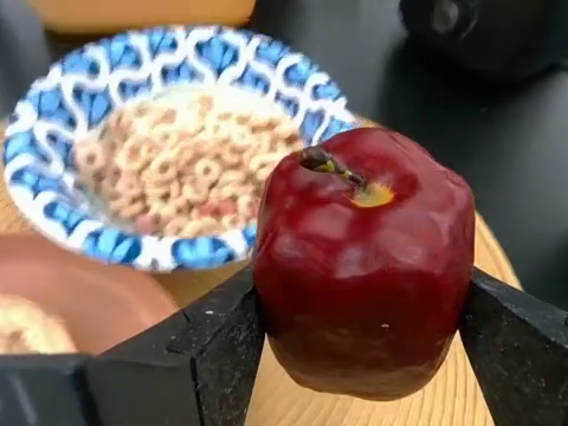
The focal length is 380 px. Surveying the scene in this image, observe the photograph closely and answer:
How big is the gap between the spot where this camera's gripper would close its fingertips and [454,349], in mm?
119

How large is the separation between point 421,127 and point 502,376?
256 mm

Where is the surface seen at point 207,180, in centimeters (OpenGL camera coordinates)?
(-4.2, 1.8, -22.0)

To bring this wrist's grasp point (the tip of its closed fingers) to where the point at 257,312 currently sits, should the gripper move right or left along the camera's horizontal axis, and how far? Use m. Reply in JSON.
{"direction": "left", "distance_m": 0.029}

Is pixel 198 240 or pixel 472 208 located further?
pixel 198 240

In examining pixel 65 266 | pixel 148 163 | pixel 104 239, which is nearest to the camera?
pixel 104 239

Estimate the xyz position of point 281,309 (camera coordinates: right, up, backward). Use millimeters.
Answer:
(0, -22, -87)

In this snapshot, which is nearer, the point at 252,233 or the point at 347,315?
the point at 347,315

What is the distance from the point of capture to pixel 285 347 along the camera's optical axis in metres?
0.10

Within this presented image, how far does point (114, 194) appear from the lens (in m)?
0.22

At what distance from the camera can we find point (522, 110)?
1.051 feet

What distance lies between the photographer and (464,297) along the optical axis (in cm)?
8.9

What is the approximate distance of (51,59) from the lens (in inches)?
12.58

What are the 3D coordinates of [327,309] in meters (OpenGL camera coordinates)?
(0.009, -0.020, -0.081)

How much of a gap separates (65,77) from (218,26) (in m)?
0.16

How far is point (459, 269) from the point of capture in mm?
81

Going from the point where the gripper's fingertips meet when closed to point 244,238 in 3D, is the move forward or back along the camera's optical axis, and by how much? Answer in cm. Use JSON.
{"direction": "forward", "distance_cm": 6.9}

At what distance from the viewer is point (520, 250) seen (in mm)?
233

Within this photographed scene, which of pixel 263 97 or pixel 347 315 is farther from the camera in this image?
pixel 263 97

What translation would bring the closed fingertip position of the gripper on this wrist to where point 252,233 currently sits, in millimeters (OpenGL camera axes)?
(-37, 10, -71)

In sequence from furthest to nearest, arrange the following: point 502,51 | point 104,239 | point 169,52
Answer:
point 502,51 → point 169,52 → point 104,239

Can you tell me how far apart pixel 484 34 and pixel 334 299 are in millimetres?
313

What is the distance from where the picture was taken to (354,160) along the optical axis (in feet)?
0.30

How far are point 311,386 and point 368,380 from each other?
0.02m

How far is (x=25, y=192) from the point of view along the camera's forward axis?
0.19 m

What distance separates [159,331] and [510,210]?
259mm

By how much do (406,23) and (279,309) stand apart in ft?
1.16
